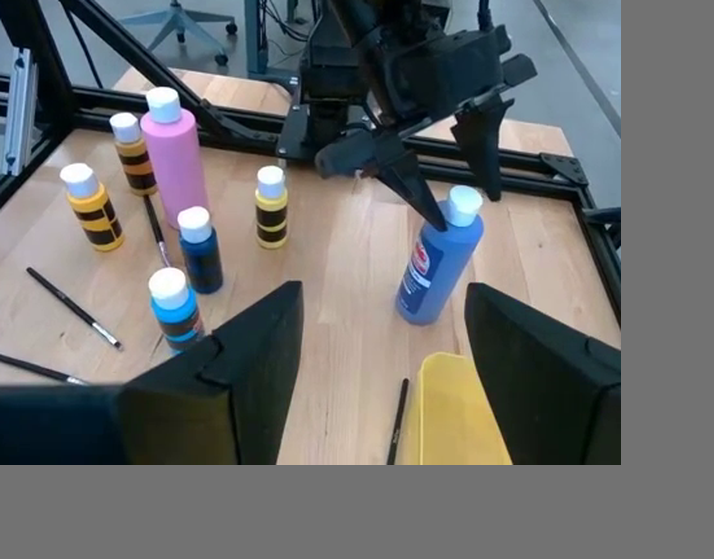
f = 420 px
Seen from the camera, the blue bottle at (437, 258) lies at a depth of 14 inches.
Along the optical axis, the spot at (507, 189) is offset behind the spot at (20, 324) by 6 inches.
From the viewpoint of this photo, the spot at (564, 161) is 23 inches away.
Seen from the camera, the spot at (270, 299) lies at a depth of 4 inches.
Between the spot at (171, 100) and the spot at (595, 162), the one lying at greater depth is the spot at (595, 162).
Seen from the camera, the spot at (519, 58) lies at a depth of 12 inches.
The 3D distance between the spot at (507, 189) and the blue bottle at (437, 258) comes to 12 inches.
